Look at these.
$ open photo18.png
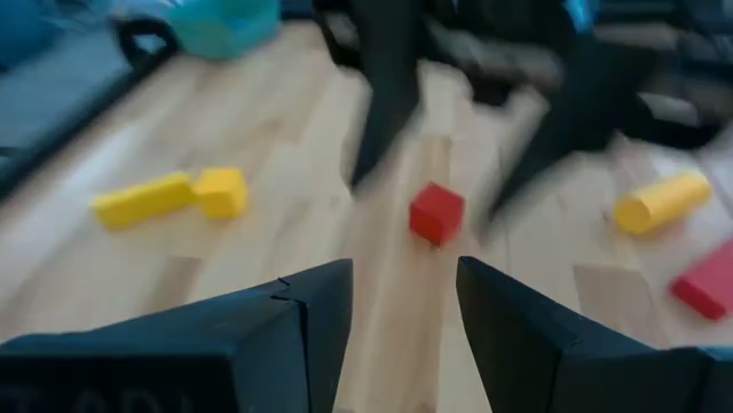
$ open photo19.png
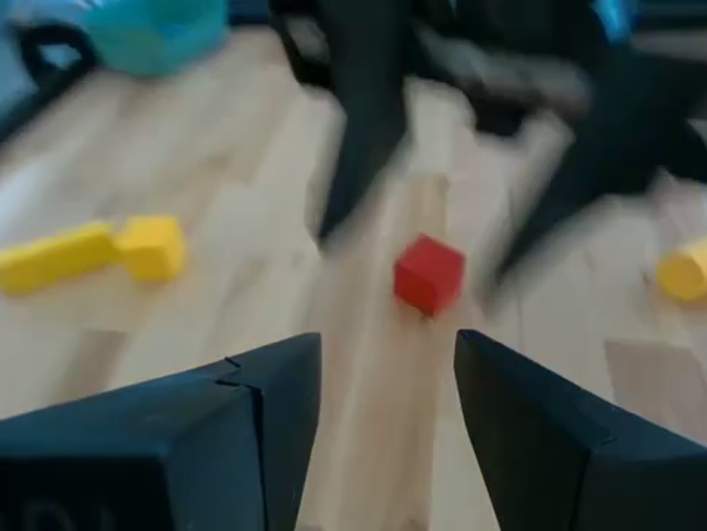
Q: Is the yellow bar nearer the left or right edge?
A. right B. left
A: B
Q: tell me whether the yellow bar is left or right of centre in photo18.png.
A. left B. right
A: A
